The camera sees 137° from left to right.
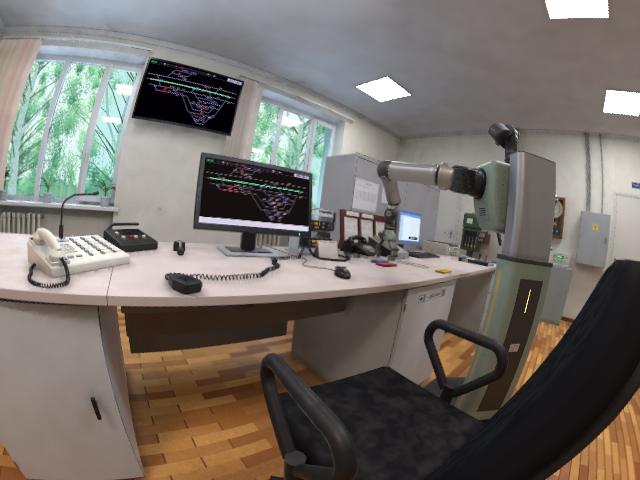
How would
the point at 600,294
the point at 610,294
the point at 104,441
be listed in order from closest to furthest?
the point at 610,294, the point at 600,294, the point at 104,441

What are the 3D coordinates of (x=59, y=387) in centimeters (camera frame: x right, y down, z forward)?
(-68.4, 38.7, 38.4)

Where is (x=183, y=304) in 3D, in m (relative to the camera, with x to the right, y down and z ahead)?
(-0.326, 0.154, 0.571)

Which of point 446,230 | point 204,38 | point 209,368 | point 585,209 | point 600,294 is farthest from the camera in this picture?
point 446,230

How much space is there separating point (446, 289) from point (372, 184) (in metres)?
1.17

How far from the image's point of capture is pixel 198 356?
4.932 feet

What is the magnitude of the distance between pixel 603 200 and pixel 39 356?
532.0 cm

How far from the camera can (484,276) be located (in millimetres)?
2287

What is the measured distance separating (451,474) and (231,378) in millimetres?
1430

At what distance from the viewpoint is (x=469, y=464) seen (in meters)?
0.19

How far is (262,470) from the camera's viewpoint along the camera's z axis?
75.1 centimetres

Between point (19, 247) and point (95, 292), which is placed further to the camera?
point (19, 247)

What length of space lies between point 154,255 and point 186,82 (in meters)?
2.54

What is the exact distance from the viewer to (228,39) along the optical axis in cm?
237.1

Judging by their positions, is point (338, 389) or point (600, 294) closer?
point (600, 294)

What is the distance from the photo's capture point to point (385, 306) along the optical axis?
120.2cm

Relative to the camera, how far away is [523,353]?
2.421 ft

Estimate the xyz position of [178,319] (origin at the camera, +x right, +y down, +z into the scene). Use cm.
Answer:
(-50.3, 28.3, 83.4)

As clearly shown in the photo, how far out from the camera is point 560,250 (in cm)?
290.4

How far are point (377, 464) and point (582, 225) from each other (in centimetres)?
421.0

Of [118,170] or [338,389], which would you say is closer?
[338,389]

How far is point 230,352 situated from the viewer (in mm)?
1647

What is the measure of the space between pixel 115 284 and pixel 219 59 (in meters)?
3.41
